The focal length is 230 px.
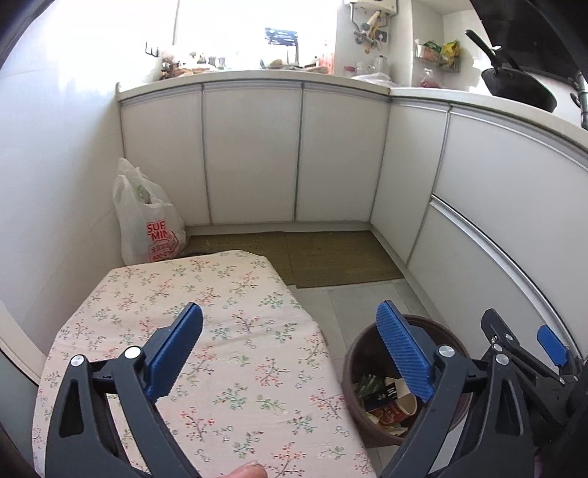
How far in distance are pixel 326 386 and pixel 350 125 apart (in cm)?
94.3

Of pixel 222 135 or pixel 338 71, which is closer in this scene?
pixel 222 135

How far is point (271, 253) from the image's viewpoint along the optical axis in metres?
1.02

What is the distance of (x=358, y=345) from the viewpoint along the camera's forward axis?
339 millimetres

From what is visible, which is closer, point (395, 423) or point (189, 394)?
point (189, 394)

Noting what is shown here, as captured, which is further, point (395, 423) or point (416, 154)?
point (416, 154)

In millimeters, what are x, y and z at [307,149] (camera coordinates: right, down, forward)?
(74, -396, 906)

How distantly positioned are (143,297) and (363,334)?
18.25 inches

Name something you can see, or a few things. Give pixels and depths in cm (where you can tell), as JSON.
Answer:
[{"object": "floral cloth", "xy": [206, 331]}, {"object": "white plastic bag", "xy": [147, 221], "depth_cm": 76.0}]

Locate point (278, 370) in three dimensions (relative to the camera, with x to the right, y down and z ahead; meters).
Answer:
(-0.018, 0.206, 0.326)

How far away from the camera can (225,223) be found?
1.05 meters

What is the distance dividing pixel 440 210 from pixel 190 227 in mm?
1078

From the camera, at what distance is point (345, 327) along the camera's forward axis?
2.300 feet

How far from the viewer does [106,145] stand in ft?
2.03

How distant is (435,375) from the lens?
5.7 centimetres

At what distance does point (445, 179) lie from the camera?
57.8cm

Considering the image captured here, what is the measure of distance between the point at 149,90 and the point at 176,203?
542 millimetres

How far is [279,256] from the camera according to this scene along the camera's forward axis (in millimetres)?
997
